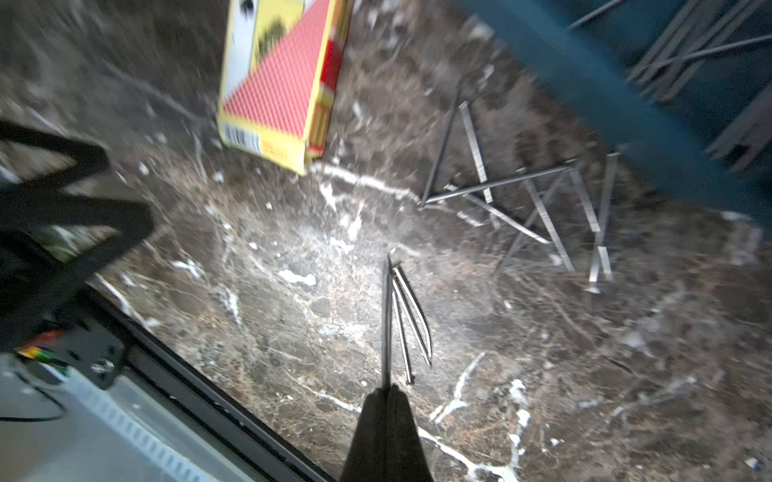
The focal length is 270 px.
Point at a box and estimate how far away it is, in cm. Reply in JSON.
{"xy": [285, 39], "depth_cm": 15.8}
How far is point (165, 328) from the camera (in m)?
0.250
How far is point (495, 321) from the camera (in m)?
0.188
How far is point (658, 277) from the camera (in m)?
0.163
